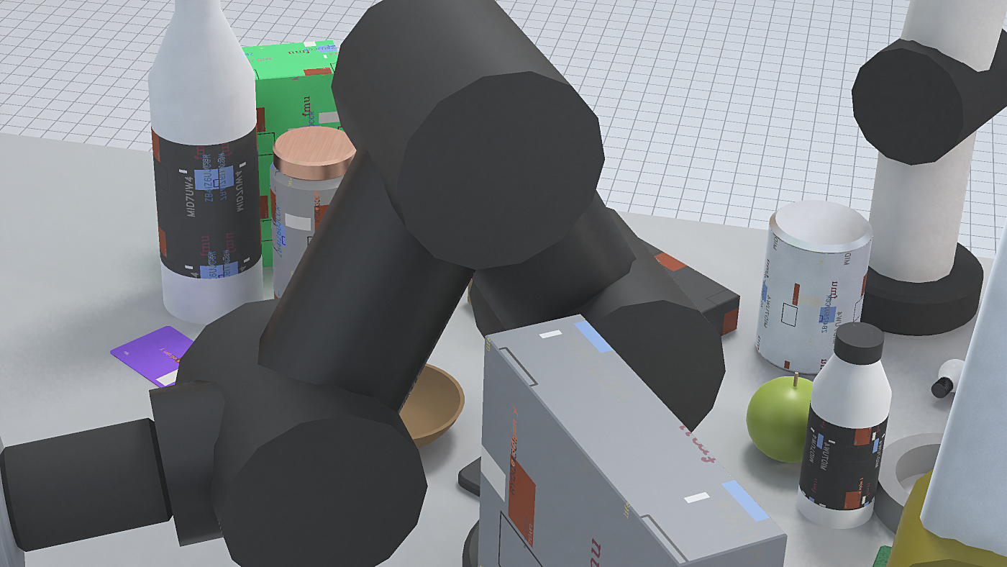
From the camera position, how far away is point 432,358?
4.593 feet

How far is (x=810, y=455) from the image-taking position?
1.229 m

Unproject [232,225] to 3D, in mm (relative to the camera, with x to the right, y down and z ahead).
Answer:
(-198, -42, 1394)

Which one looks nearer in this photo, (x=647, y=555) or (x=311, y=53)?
(x=647, y=555)

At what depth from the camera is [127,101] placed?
11.492 feet

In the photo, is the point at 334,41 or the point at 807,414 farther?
the point at 334,41

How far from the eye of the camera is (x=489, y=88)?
2.968 feet

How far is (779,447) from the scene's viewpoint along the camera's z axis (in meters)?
1.277

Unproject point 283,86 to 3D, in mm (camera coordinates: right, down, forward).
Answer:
(-165, -147, 1429)

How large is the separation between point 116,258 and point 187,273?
12.4 cm

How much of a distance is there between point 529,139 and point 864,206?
2.396m

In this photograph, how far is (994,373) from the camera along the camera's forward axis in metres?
0.879

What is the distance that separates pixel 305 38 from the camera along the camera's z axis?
12.374 feet

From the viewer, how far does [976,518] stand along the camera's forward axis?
3.000ft

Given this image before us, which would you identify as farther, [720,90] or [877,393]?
[720,90]

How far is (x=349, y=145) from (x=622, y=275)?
388 millimetres

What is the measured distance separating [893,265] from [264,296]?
1.576 ft
